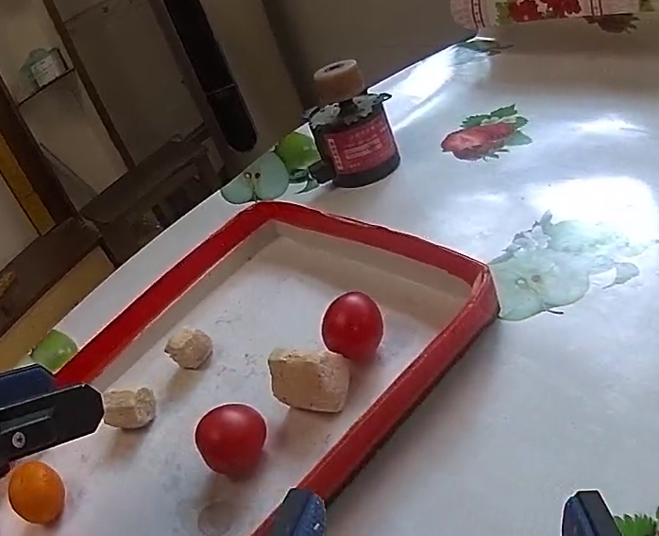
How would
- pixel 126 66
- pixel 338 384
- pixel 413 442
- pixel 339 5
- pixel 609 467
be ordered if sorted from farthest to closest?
pixel 126 66, pixel 339 5, pixel 338 384, pixel 413 442, pixel 609 467

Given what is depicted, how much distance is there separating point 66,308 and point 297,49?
4.174ft

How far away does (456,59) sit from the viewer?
0.590 metres

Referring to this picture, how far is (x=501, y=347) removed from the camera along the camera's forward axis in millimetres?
267

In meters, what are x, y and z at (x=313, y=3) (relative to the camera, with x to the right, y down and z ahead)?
(-0.091, -0.958, 1.959)

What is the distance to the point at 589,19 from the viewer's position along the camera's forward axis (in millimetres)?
503

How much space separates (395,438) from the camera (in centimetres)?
24.9

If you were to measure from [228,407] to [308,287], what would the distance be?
0.114m

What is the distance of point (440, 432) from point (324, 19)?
198.6 cm

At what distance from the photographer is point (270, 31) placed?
2.007m

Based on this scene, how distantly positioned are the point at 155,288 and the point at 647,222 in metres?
0.311

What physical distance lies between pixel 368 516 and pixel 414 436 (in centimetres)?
4.3

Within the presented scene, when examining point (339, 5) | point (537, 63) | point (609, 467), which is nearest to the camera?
point (609, 467)

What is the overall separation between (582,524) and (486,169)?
0.338m

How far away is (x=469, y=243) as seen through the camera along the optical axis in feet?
1.113

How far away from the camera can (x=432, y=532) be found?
0.674ft

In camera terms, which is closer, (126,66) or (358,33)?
(358,33)

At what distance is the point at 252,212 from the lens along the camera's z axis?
1.349ft

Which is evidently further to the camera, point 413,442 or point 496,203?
point 496,203

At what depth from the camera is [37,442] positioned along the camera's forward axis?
17.2cm

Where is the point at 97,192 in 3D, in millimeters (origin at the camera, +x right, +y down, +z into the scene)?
(-899, -309, 2112)

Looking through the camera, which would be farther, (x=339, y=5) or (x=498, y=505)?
(x=339, y=5)

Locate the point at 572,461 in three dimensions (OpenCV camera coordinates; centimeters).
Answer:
(9.4, 7.5, 20.4)
